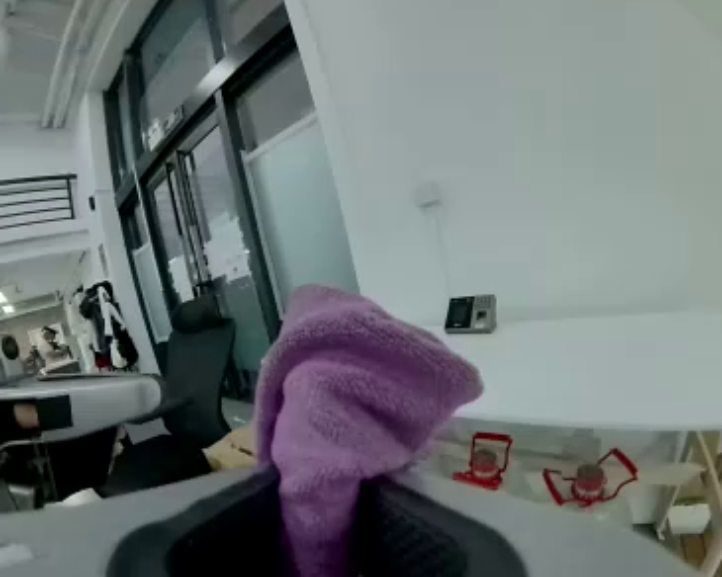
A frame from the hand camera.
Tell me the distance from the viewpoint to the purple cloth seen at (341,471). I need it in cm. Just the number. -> 8.1
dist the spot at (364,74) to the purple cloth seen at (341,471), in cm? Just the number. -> 144.4
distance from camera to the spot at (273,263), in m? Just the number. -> 2.084
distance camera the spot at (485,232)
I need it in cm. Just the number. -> 105.5
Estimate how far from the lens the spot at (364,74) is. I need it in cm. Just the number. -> 115.4
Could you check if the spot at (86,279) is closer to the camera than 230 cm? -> no
